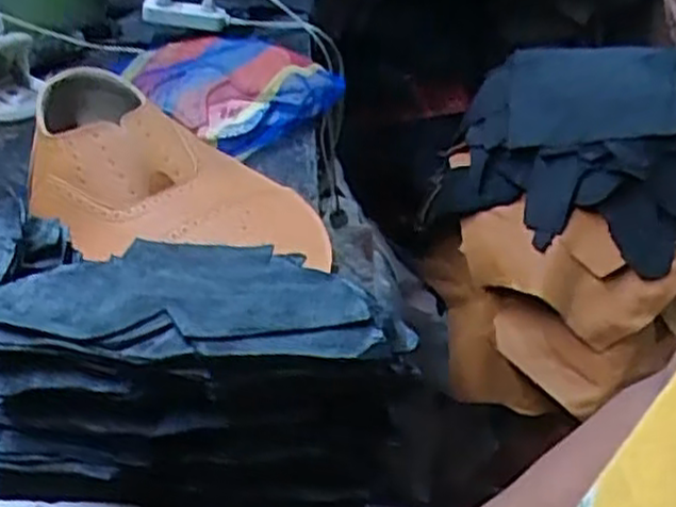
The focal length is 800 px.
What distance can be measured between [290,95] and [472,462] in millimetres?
784

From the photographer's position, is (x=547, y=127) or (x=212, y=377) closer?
(x=212, y=377)

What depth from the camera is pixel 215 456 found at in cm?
37.5

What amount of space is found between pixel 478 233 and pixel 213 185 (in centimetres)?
47.5

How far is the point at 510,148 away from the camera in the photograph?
1.034m

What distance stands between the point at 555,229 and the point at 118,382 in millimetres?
728

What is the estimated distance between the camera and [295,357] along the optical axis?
0.350 metres

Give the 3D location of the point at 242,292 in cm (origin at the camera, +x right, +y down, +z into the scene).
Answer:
(-4.7, 1.9, 39.3)

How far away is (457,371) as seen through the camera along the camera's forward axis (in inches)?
42.83

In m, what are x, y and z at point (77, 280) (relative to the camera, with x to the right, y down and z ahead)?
(-0.135, 0.014, 0.414)

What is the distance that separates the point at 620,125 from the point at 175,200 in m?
0.599

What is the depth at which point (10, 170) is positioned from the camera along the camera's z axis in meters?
0.736

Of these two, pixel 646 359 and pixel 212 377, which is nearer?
pixel 212 377

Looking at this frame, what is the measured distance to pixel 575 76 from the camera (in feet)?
3.315

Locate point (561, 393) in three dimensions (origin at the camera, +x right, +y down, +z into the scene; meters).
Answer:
(0.273, 0.171, 0.980)

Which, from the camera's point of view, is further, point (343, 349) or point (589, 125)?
point (589, 125)

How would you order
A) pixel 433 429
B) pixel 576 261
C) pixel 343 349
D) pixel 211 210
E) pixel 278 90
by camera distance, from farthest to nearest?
pixel 433 429
pixel 576 261
pixel 278 90
pixel 211 210
pixel 343 349

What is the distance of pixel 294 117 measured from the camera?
76.5 centimetres

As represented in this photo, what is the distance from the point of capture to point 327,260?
2.013 feet

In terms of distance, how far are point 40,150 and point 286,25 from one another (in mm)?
429

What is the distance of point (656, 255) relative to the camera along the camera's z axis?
3.130 ft

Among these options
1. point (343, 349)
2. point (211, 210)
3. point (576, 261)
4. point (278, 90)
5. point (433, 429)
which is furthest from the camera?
point (433, 429)

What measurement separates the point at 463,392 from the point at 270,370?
0.781m
